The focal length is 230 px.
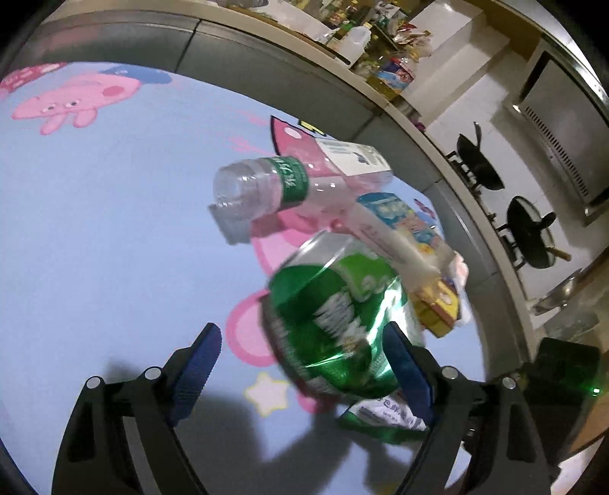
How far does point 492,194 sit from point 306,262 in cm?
132.3

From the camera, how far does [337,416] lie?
0.140m

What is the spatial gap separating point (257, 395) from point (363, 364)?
0.210ft

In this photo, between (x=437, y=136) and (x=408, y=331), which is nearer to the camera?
(x=408, y=331)

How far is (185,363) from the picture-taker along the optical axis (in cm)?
8.2

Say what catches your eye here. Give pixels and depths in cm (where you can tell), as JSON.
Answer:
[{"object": "clear bottle", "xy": [262, 189]}, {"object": "blue cartoon tablecloth", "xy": [96, 236]}, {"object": "crushed green can", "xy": [327, 319], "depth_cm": 12.2}]

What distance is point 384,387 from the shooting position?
117 millimetres

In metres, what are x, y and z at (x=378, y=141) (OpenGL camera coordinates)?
(0.320, 0.493, -0.828)

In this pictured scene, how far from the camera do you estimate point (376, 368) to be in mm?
117

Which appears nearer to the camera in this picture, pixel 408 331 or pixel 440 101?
pixel 408 331

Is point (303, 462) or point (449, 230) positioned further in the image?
point (449, 230)

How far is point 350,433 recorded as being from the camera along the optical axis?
0.451 feet

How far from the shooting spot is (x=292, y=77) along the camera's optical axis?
53.9 centimetres

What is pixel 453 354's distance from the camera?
0.278m

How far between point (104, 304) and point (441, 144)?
1.508 meters

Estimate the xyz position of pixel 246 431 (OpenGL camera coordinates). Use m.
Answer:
(-0.031, -0.097, -0.105)

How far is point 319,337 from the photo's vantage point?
0.120 m

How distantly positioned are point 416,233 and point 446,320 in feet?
0.288
